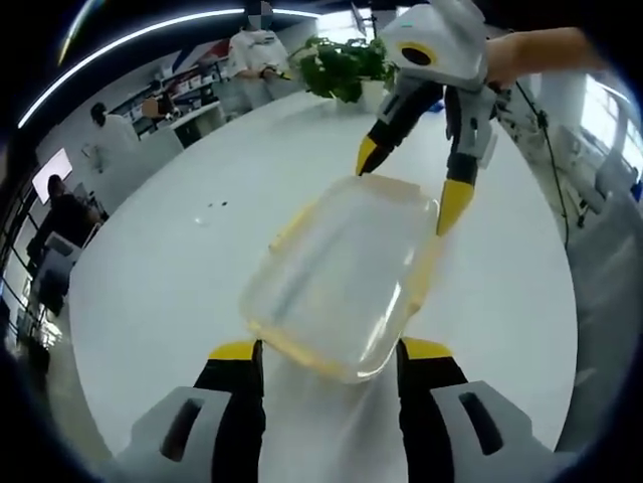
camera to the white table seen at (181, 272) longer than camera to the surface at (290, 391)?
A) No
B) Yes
B)
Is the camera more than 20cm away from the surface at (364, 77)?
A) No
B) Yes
B)
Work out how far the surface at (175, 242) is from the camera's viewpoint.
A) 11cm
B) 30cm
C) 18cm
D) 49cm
B)
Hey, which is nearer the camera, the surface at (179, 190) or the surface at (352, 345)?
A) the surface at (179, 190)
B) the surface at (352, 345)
B)
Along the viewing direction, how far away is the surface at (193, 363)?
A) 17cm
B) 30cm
A)
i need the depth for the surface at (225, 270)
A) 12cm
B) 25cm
B)
